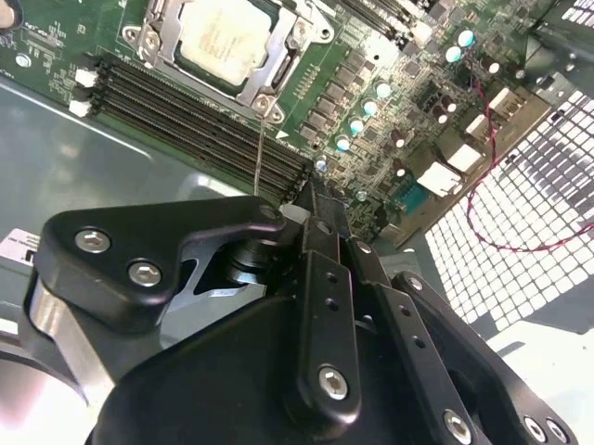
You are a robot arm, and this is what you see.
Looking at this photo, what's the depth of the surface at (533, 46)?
203 millimetres

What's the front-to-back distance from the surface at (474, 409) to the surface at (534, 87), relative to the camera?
112 millimetres

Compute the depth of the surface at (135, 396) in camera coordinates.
53 millimetres

